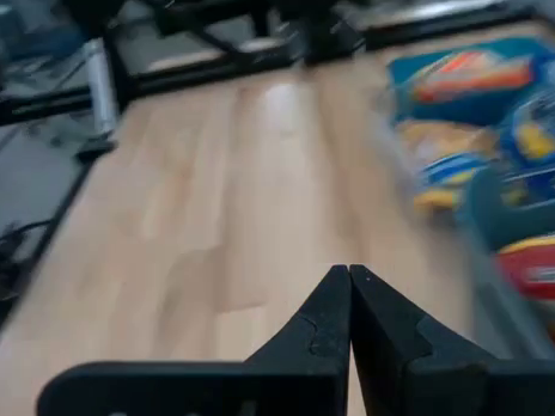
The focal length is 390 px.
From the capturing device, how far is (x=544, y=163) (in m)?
0.296

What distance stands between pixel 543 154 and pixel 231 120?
42.8cm

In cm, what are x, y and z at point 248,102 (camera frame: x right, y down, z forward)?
(-4.6, -17.1, 63.6)

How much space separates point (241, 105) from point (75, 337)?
0.410 meters

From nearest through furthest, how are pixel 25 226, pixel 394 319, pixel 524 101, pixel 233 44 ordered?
1. pixel 394 319
2. pixel 524 101
3. pixel 25 226
4. pixel 233 44

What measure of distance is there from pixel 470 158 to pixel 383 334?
12.21 inches

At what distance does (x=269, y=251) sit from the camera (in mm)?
374

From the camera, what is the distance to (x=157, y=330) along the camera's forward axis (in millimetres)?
335

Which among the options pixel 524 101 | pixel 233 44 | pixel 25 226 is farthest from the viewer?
pixel 233 44

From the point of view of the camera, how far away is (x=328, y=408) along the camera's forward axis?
0.036 m

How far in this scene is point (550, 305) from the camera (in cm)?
16.2

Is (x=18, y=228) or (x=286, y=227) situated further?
(x=18, y=228)

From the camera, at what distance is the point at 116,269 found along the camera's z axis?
40.2cm

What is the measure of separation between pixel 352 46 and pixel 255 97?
201 mm

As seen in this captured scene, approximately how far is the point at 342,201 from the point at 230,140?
0.218m

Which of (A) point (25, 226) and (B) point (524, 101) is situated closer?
(B) point (524, 101)

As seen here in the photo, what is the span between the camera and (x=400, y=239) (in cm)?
34.9

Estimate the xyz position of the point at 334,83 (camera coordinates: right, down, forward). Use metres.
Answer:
(0.093, -0.203, 0.626)

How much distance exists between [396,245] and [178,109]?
18.41 inches

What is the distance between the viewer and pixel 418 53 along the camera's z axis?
2.093 feet

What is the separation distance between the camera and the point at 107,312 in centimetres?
36.1

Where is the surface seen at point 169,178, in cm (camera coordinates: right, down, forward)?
(-13.6, -3.7, 51.0)
